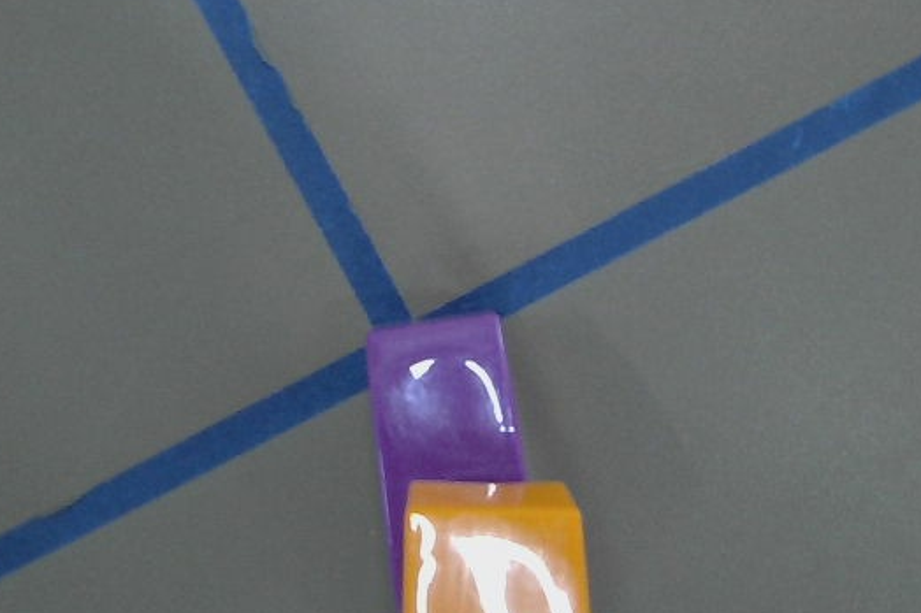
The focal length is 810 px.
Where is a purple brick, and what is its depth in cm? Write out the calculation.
Location: (442, 406)
Edge pixels: (380, 467), (523, 449)
Size in the image = sqrt((523 - 380)^2 + (467 - 449)^2) = 144 px
Actual size: about 3.1 cm
Distance from the camera = focal length * actual size / size in the image = 810 * 3.1 / 144 = 17.4 cm
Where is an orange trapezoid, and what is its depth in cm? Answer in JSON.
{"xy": [494, 591], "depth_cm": 13.9}
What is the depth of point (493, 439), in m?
0.175
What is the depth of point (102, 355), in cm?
20.5
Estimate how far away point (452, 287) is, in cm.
20.2
